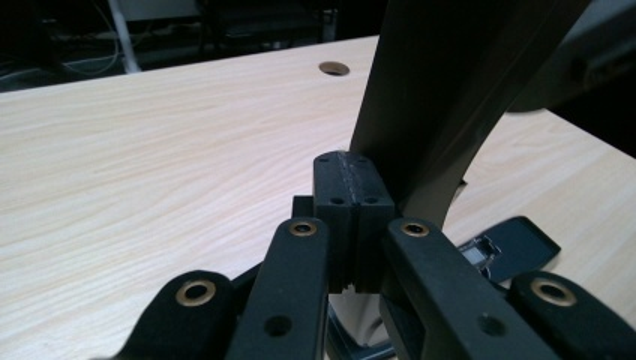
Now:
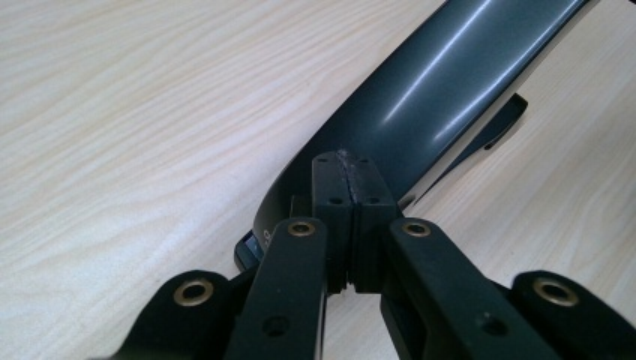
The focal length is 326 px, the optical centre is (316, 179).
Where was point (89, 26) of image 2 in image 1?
[227, 146]
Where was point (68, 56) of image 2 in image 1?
[213, 164]
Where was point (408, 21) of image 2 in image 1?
hidden
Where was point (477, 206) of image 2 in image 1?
hidden
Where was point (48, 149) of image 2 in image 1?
[196, 225]
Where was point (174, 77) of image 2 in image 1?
[280, 185]
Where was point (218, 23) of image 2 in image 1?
[311, 151]
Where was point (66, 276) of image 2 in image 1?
hidden
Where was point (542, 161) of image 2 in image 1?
hidden
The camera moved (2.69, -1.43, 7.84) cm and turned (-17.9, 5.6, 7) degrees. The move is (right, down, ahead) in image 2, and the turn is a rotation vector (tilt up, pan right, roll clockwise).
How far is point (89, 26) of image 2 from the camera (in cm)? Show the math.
Same point in image 1: (227, 146)
Lens distortion: small
Without the rotation = (227, 146) rotated by (17.9, -5.6, -7) degrees = (172, 48)
Parallax in x = 172 - 89 = 83 px
Pixels from centre = 172 - 316 = -144 px
Depth = (focal length · move right - pixels from centre · move ahead) / parallax = (326 · 2.69 - (-144) · 7.84) / 83 = (876.94 - (-1128.96)) / 83 = 2005.9 / 83 = 24.2 cm
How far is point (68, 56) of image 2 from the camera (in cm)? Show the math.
Same point in image 1: (213, 164)
Lens distortion: small
Without the rotation = (213, 164) rotated by (17.9, -5.6, -7) degrees = (161, 71)
Parallax in x = 161 - 68 = 93 px
Pixels from centre = 161 - 316 = -155 px
Depth = (focal length · move right - pixels from centre · move ahead) / parallax = (326 · 2.69 - (-155) · 7.84) / 93 = (876.94 - (-1215.2)) / 93 = 2092.14 / 93 = 22.5 cm
